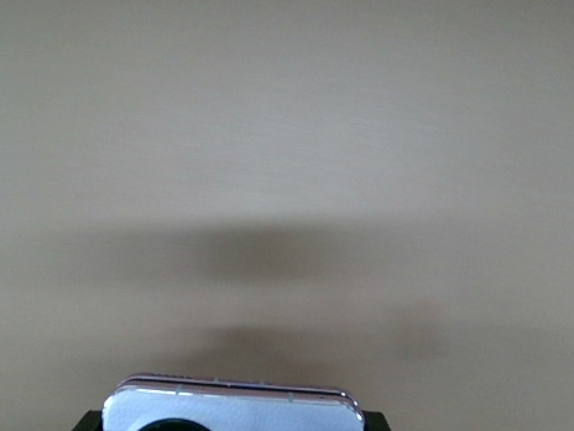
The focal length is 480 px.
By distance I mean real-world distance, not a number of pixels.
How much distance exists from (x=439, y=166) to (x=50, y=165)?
19.6 cm

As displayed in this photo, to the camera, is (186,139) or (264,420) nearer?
(264,420)

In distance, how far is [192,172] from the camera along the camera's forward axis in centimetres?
24.1

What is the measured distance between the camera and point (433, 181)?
24.4 centimetres

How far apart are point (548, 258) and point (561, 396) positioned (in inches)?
2.90

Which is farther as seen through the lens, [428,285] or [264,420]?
[428,285]

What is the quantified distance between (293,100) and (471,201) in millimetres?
102

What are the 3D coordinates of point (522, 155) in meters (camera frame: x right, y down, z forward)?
(0.116, -0.029, 0.244)

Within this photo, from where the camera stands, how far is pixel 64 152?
0.240 m

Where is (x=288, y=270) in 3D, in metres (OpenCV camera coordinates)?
(0.001, 0.028, 0.245)

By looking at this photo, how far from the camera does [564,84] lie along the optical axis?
243mm

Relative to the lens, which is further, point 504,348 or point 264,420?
point 504,348

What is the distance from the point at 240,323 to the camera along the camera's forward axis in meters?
0.246

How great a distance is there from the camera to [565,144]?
0.800 feet

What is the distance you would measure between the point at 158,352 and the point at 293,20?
7.11 inches

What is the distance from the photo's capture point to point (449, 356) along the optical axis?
248mm

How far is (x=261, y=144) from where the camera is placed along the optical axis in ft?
0.791

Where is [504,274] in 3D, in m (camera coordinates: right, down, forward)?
(0.110, 0.030, 0.247)

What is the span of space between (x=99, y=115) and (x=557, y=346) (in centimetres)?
26.1

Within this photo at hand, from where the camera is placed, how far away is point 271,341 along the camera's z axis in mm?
246

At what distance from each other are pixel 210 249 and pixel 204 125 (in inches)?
2.44
